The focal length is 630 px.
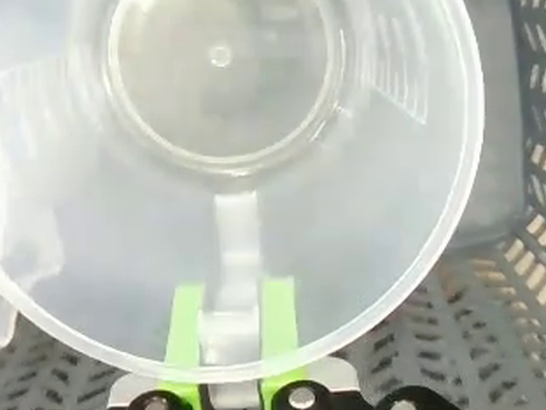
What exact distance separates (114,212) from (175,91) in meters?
0.057

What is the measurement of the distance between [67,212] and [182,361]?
4.8cm

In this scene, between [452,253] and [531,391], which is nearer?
[531,391]

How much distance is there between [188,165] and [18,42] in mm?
88

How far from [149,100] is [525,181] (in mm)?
171

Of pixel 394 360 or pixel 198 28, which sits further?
pixel 394 360

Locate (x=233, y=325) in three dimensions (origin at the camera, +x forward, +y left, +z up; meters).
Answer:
(0.129, 0.008, -0.025)

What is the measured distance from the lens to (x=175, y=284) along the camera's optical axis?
0.146m

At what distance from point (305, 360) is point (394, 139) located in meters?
0.058

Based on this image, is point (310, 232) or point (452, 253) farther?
point (452, 253)

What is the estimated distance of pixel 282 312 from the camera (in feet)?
0.431

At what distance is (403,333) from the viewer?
0.765ft

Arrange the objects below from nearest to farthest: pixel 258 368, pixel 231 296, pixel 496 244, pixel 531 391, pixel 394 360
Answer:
pixel 258 368
pixel 231 296
pixel 531 391
pixel 394 360
pixel 496 244

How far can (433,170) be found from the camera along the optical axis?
0.120m

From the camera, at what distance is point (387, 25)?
0.471 feet

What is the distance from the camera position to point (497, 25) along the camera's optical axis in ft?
0.821

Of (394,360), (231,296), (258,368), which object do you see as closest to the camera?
(258,368)

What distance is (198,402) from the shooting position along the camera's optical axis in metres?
0.112

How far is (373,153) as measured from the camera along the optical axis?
15.7 centimetres

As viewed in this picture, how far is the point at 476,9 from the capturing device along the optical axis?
24.8 centimetres

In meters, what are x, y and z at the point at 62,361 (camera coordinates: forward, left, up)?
(0.245, 0.084, -0.065)

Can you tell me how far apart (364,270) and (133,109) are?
0.352 feet

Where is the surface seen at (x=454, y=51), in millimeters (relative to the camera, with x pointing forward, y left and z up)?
(106, -32, 26)
